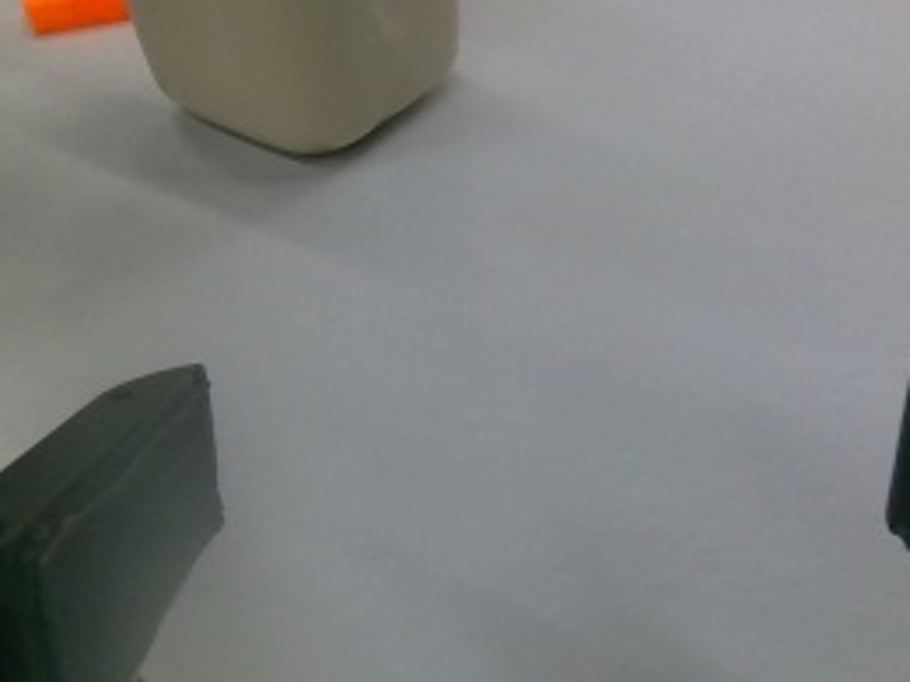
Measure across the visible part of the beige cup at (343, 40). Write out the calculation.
True size ≈ 9.4 cm
Edge pixels: (141, 40), (456, 40)
Size in the image = 456 - 141 = 315 px
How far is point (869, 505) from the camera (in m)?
0.152
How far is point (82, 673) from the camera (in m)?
0.063
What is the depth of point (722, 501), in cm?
15.2
